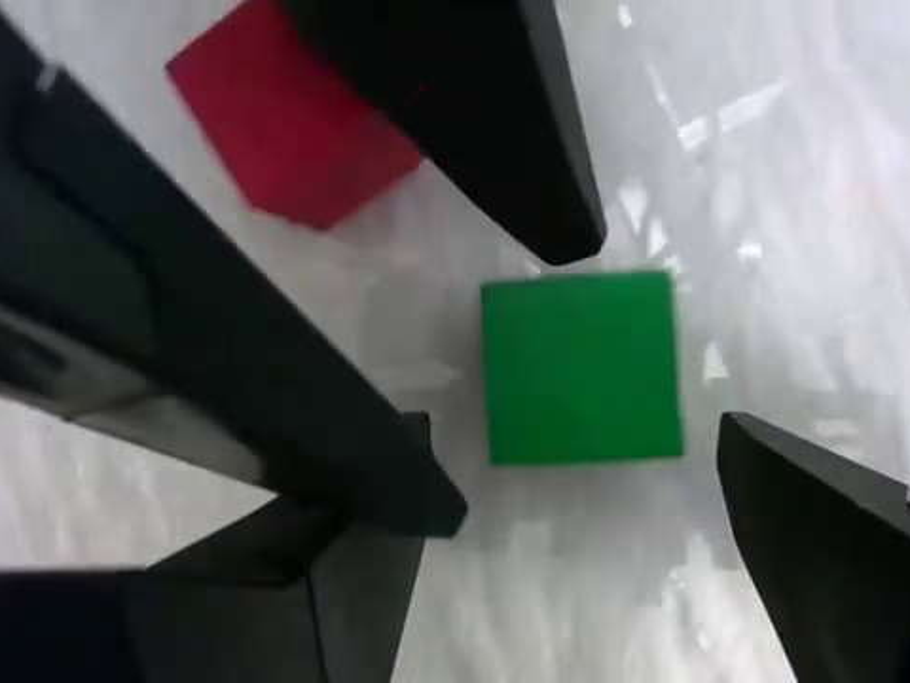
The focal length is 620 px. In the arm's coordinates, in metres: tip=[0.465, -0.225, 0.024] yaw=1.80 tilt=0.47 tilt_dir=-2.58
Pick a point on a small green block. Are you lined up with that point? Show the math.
Small green block: pixel (581, 367)
Where the gripper would land: (570, 447)
Error right in the image ≈ 0.002 m
Error up in the image ≈ 0.015 m
Image right, in the arm's axes = (cos(yaw), sin(yaw)) = (cos(1.80), sin(1.80)) = (-0.227, 0.974)
Image up, in the arm's axes = (-sin(yaw), cos(yaw)) = (-0.974, -0.227)
Move = error right × image right + error up × image up = 0.002 × (-0.227, 0.974) + 0.015 × (-0.974, -0.227) = (-0.015, -0.001) m
Target = tip + move = (0.465, -0.225) + (-0.015, -0.001) = (0.450, -0.226) m
Length of the move = √((-0.015)² + (-0.001)²) = 0.015 m
Lined up (within 0.02 m)? 0.015 < 0.02, so yes
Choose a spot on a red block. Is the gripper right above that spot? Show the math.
Red block: pixel (292, 122)
Where the gripper would land: (570, 447)
Error right in the image ≈ -0.046 m
Error up in the image ≈ 0.057 m
Image right, in the arm's axes = (cos(yaw), sin(yaw)) = (cos(1.80), sin(1.80)) = (-0.227, 0.974)
Image up, in the arm's axes = (-sin(yaw), cos(yaw)) = (-0.974, -0.227)
Move = error right × image right + error up × image up = -0.046 × (-0.227, 0.974) + 0.057 × (-0.974, -0.227) = (-0.045, -0.058) m
Target = tip + move = (0.465, -0.225) + (-0.045, -0.058) = (0.420, -0.283) m
Length of the move = √((-0.045)² + (-0.058)²) = 0.073 m
Lined up (within 0.02 m)? 0.073 ≥ 0.02, so no
